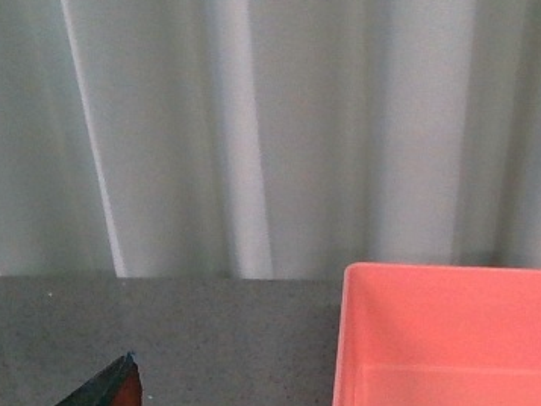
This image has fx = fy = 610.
<question>What distance is the spot at (209, 350) from the camera at? Round it. Say it as you would aloud.</question>
<answer>Fifty-eight centimetres</answer>
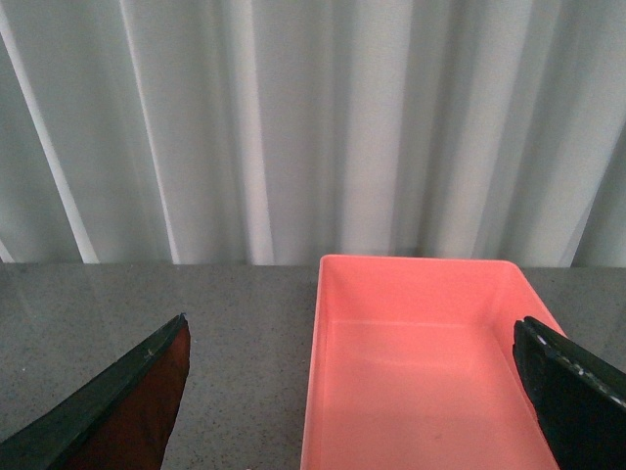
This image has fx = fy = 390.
<question>What distance is the bin at pixel (422, 371) from the camera at? Round it. Say it as you would aloud.</question>
<answer>Forty-seven centimetres</answer>
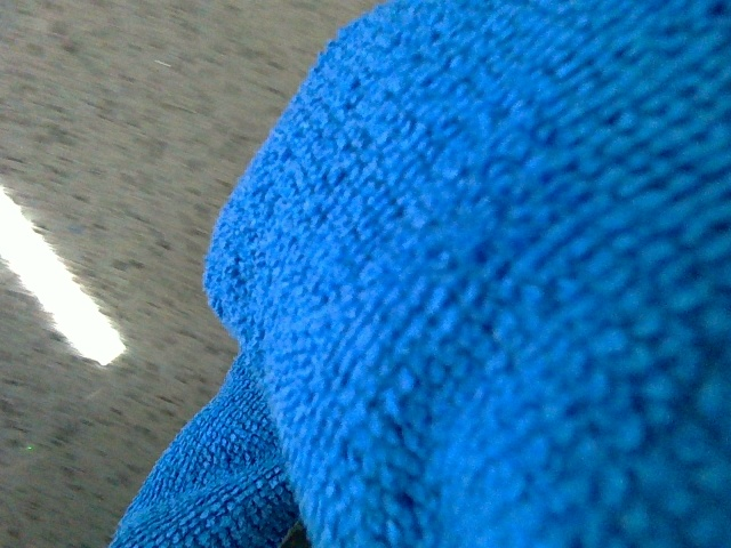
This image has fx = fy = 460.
<question>What distance is the towel at pixel (480, 287) from the camera at? Round it. Say it as you would aloud.</question>
<answer>Five centimetres</answer>
